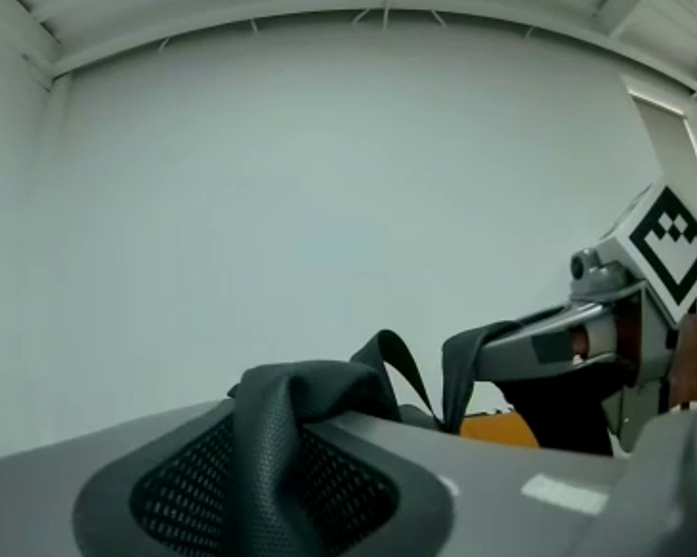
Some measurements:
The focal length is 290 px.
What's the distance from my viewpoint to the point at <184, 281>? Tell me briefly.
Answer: Roughly 3.7 ft from the viewpoint.
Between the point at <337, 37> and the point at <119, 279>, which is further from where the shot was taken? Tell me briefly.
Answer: The point at <337, 37>.
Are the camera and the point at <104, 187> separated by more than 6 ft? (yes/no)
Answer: no
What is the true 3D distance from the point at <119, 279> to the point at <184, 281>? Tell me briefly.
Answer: Estimated: 1.2 ft.
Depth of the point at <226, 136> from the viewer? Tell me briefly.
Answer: 4.1 ft from the camera.
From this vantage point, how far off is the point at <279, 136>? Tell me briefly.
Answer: 4.2 ft or so.
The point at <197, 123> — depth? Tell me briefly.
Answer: Roughly 4.0 ft from the viewpoint.
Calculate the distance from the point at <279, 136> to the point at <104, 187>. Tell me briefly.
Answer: Roughly 3.2 ft in a straight line.
